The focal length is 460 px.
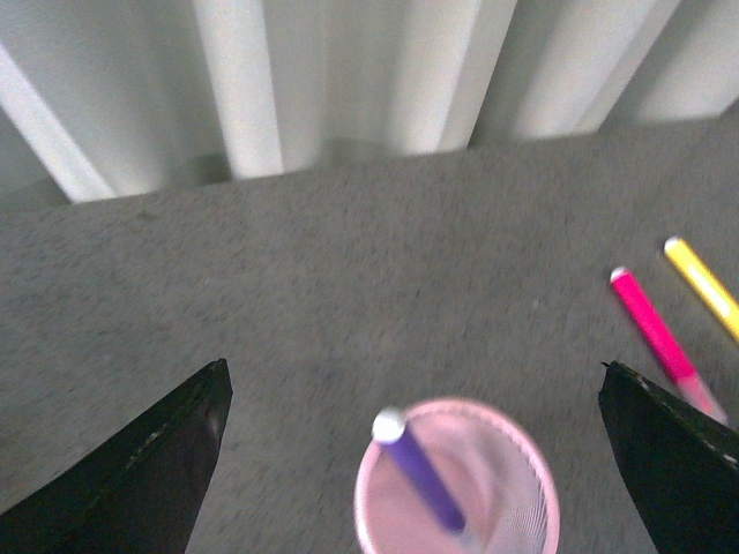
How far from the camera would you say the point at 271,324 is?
341 mm

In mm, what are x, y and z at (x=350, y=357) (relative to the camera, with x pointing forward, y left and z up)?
(333, 14, -53)

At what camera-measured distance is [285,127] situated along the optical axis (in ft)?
1.227

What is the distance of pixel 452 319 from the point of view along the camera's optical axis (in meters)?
0.359

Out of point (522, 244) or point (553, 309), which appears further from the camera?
point (522, 244)

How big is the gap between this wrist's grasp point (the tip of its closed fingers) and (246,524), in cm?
22.3

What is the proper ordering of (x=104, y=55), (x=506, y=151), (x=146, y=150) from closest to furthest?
(x=104, y=55), (x=146, y=150), (x=506, y=151)

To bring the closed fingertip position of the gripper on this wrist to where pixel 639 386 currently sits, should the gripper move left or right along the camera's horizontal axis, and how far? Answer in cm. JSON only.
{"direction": "right", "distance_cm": 4.3}

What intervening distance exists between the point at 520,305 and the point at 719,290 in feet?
0.606

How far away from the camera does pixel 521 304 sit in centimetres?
37.4

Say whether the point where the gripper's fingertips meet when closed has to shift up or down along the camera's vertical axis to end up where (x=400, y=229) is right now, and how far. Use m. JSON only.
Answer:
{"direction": "up", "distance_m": 0.069}

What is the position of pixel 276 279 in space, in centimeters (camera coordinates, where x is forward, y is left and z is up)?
(36.1, 7.3, 0.3)

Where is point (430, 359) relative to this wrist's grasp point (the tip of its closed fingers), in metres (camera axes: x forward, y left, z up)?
(0.237, -0.036, -0.034)

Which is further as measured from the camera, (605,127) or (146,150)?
(605,127)

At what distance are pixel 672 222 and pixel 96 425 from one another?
52.1 cm

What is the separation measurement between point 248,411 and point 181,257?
0.138 metres

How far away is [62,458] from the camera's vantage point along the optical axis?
0.915 feet

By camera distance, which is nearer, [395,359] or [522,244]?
[395,359]

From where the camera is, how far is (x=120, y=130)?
13.48 inches

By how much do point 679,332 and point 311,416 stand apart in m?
0.308

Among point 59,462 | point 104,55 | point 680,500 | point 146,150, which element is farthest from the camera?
point 146,150

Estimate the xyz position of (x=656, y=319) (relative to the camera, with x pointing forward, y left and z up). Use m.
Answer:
(0.373, -0.235, -0.029)

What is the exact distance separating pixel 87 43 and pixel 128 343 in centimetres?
19.6

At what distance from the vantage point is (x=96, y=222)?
14.64 inches

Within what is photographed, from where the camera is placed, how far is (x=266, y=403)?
309mm

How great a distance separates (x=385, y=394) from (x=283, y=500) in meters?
0.094

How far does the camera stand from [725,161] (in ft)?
1.679
